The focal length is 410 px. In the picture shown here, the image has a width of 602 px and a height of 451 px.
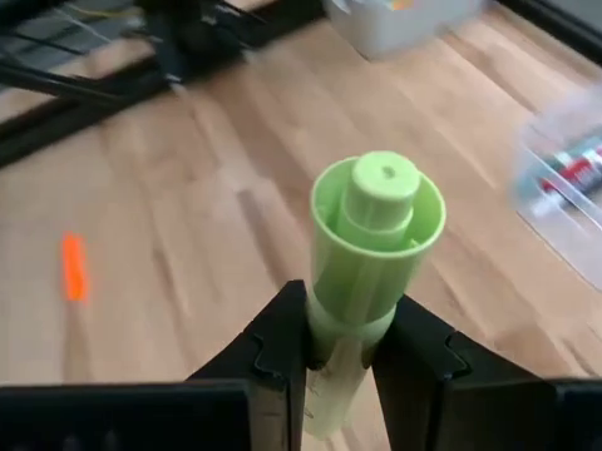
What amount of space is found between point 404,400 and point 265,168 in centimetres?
39.3

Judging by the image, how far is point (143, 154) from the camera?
506mm

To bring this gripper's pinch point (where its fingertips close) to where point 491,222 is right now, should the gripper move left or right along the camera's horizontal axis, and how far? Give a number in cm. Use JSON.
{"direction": "right", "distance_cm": 15.9}

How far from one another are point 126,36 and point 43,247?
392 millimetres

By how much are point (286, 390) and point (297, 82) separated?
0.50 meters

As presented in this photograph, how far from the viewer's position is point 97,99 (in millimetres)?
531

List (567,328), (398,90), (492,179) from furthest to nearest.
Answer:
(398,90) → (492,179) → (567,328)

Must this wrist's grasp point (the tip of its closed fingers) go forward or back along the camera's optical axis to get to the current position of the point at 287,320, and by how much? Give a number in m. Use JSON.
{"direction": "back", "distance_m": 0.030}

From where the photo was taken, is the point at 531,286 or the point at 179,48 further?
the point at 179,48

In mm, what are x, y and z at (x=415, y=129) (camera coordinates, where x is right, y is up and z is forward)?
(123, 103, 435)

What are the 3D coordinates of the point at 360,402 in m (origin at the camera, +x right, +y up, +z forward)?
(0.045, -0.135, 0.307)

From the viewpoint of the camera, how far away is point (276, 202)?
424 millimetres

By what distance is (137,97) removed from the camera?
55.2 cm

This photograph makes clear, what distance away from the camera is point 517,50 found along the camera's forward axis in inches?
18.29

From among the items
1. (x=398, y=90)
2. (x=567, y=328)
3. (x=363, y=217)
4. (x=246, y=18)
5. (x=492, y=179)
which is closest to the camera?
(x=363, y=217)

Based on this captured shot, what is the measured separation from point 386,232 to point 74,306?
1.427ft

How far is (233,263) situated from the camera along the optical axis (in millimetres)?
395

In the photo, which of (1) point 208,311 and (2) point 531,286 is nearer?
(2) point 531,286

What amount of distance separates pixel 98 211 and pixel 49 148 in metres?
0.16

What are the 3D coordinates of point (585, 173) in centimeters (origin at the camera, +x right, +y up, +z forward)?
(24.9, 4.6, 35.2)

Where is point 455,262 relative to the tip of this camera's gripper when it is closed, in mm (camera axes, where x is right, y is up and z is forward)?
(122, -13, 240)

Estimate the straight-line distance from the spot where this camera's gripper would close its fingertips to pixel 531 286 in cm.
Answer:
27.9

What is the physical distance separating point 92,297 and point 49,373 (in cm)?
7.7

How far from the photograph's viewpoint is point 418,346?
6.9 cm

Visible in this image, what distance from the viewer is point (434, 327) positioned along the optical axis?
7.5 cm

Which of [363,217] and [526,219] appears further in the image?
[526,219]

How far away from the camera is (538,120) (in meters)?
0.41
